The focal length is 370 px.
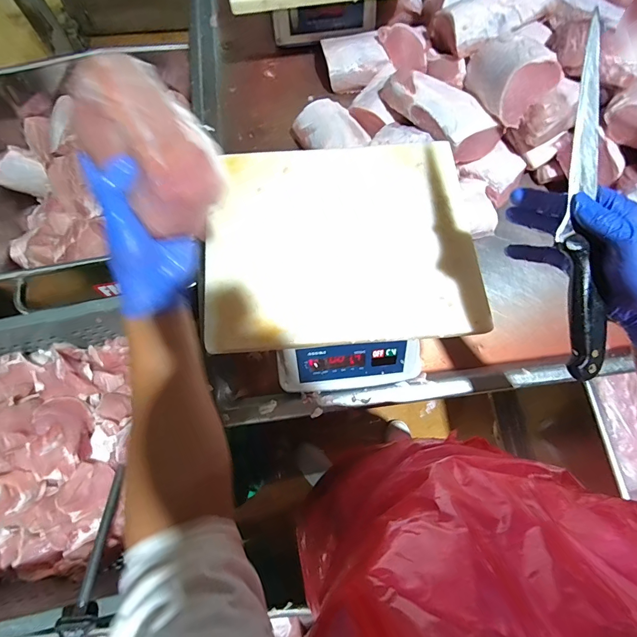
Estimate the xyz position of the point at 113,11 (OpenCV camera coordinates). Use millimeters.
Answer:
(-1092, -1638, 1957)

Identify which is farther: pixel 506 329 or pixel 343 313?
pixel 506 329

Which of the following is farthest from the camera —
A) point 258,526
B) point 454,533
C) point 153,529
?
point 258,526

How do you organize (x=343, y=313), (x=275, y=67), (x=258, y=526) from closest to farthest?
(x=343, y=313) < (x=275, y=67) < (x=258, y=526)

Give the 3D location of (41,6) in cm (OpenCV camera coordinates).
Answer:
(-125.6, -141.5, 166.3)

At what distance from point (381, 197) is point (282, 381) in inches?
12.73

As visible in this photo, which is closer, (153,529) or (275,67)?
(153,529)

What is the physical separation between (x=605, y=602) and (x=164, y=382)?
31.8 cm

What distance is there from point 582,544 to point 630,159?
0.72 m

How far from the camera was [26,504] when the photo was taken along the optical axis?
455 millimetres

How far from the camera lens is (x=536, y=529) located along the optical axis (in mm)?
209

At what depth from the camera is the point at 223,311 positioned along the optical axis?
0.47m

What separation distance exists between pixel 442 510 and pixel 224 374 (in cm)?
45.7

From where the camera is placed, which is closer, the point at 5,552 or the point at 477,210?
the point at 5,552

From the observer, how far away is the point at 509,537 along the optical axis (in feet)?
0.68

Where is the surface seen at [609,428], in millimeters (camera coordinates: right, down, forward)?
(613, 232, 773)

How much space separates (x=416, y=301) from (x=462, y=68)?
0.53 m

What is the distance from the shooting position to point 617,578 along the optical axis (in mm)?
171

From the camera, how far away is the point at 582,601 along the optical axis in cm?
16.4

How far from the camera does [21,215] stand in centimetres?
112.1

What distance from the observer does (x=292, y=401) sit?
0.61 metres

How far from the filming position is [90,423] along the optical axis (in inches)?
19.67

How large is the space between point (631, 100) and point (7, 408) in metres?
1.03
